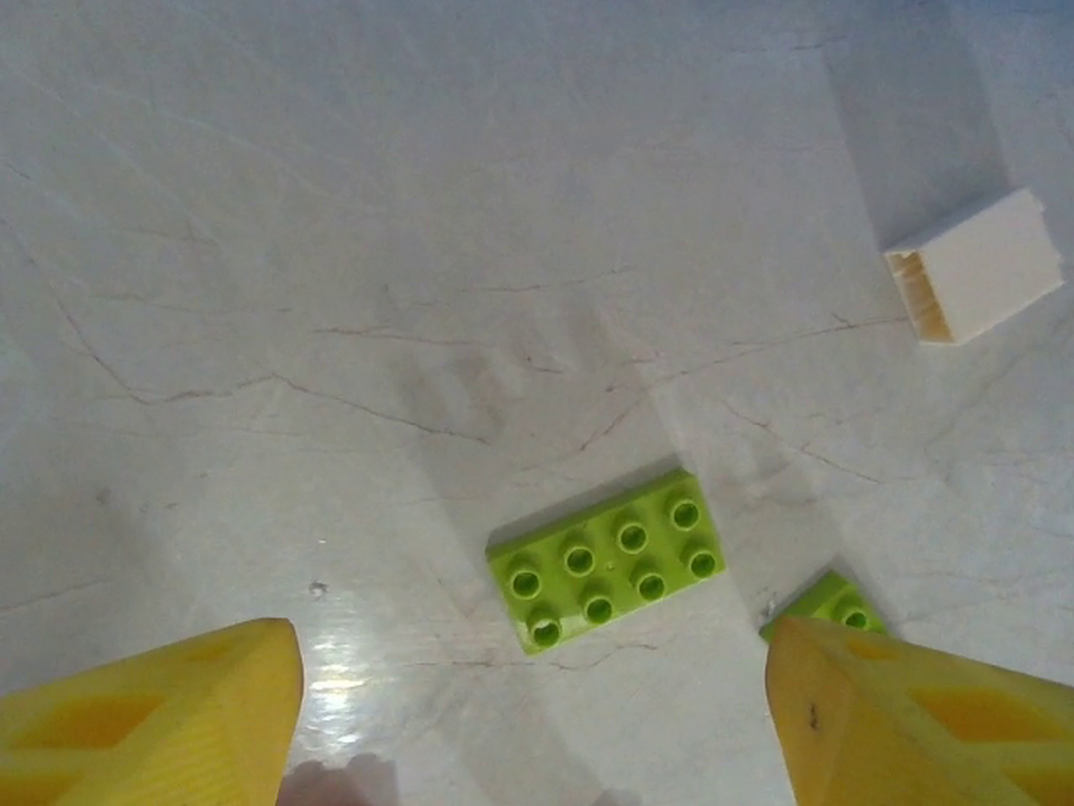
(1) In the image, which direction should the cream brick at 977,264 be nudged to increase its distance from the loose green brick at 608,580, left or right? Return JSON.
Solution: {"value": "right"}
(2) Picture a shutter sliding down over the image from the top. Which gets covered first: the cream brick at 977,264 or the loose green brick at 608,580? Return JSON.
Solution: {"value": "the cream brick"}
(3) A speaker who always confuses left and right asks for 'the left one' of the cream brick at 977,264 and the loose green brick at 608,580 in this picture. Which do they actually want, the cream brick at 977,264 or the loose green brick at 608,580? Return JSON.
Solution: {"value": "the cream brick"}
